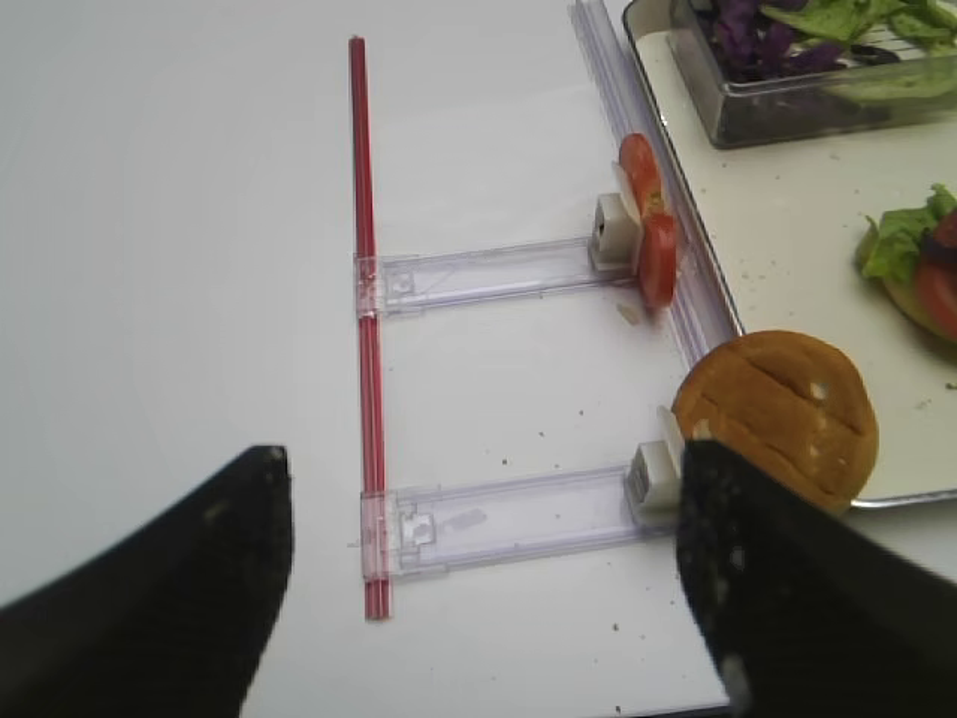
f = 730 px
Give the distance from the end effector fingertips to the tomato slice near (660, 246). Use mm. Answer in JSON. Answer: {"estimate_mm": 248}
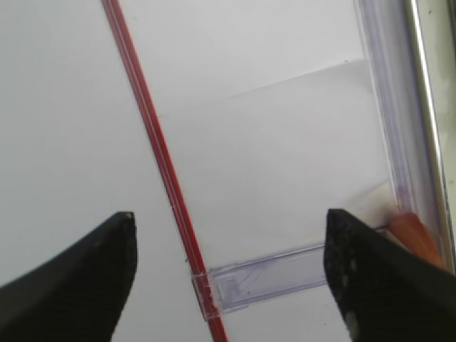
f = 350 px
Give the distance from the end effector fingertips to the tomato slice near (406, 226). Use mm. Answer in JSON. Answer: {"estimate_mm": 155}
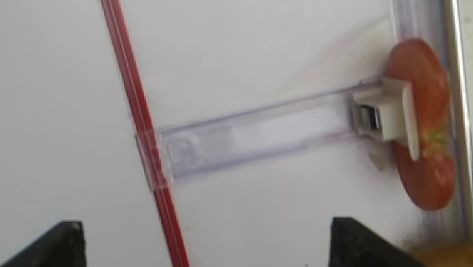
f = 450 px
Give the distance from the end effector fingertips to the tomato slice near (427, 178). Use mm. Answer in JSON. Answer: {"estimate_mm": 163}
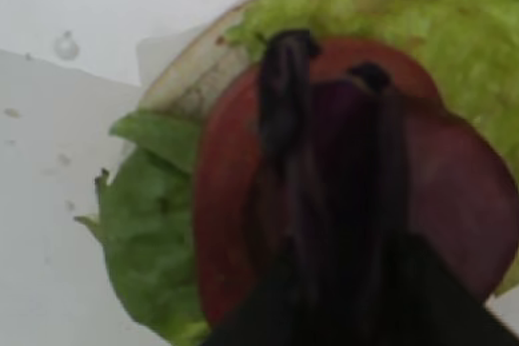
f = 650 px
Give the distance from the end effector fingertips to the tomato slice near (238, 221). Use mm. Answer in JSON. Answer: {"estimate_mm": 31}
